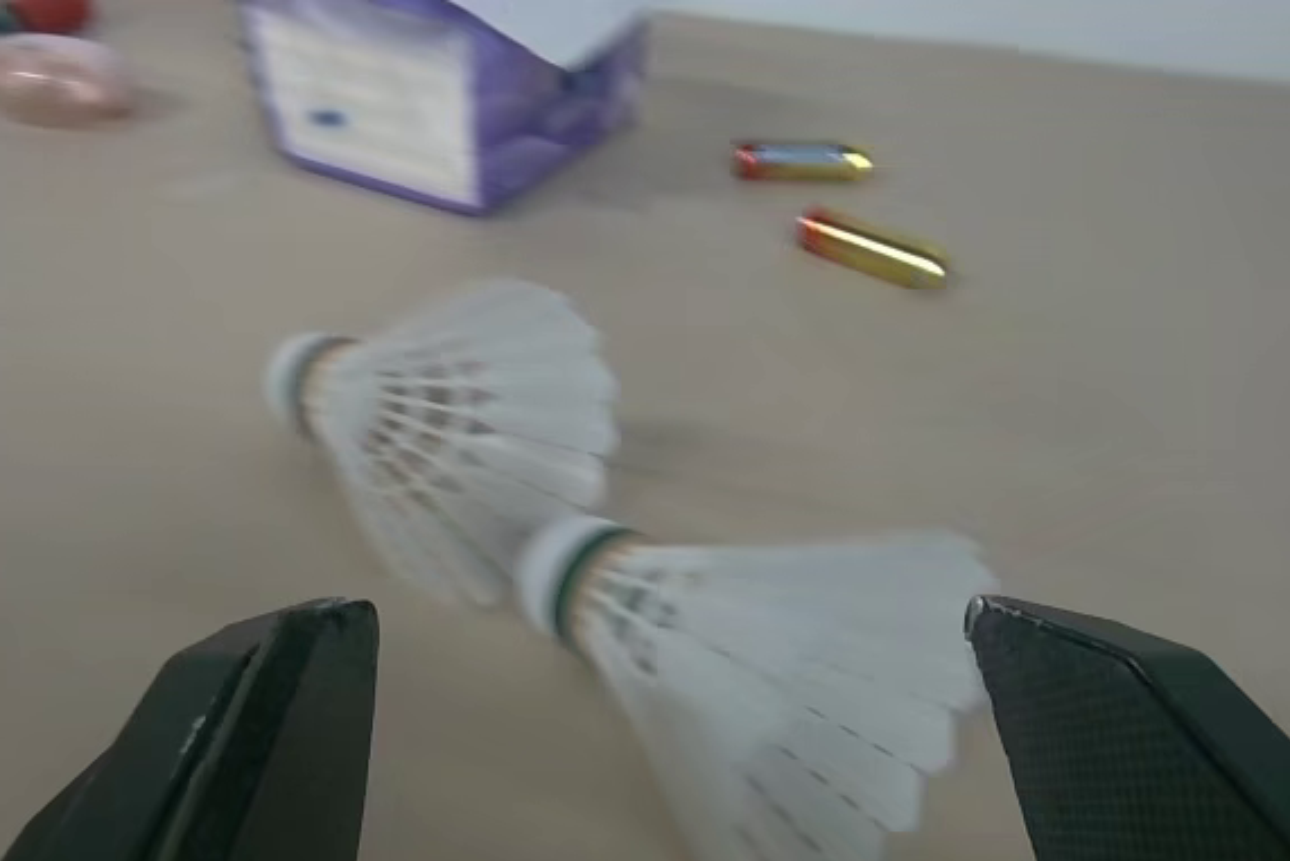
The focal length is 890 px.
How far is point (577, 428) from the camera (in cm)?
19.9
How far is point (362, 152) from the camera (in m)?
0.304
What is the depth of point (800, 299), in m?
0.265
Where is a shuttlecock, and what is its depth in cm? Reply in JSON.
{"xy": [466, 428], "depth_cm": 19.6}
